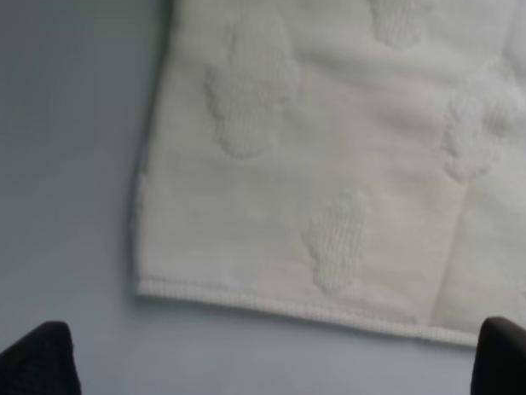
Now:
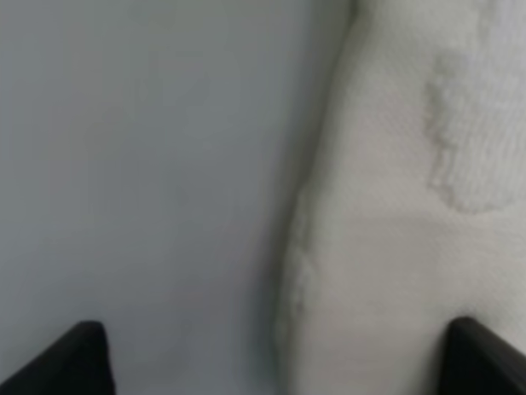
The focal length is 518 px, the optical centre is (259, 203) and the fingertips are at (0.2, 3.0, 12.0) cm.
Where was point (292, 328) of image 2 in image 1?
[137, 220]
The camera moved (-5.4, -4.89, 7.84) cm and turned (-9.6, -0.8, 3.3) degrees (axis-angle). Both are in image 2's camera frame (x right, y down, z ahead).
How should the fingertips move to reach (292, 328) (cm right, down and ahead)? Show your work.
Same point in image 1: (137, 220)
Lens distortion: small
Corrected for the turn = (137, 220) rotated by (9.6, 0.8, -3.3) degrees = (142, 140)
Disparity in y = 140 − 328 = -188 px
Pixels from centre = 140 − 203 = -63 px
Depth = (focal length × move down − pixels from centre × move ahead) ÷ disparity = (518 × (-4.89) − (-63) × 7.84) ÷ (-188) = (-2533.02 − (-493.92)) ÷ (-188) = -2039.1 ÷ (-188) = 10.8 cm
Right of the camera = (x − centre x) × depth ÷ focal length = (292 − 259) × 10.8 ÷ 518 = 0.7 cm
Down from the camera = (y − centre y) × depth ÷ focal length = (328 − 203) × 10.8 ÷ 518 = 2.6 cm
From the fingertips = (right, down, depth) − fingertips = (0.7, 2.6, 10.8) − (0.2, 3.0, 12.0) = (0.5, -0.4, -1.2) cm
If I closed now, would that point be between the fingertips? yes
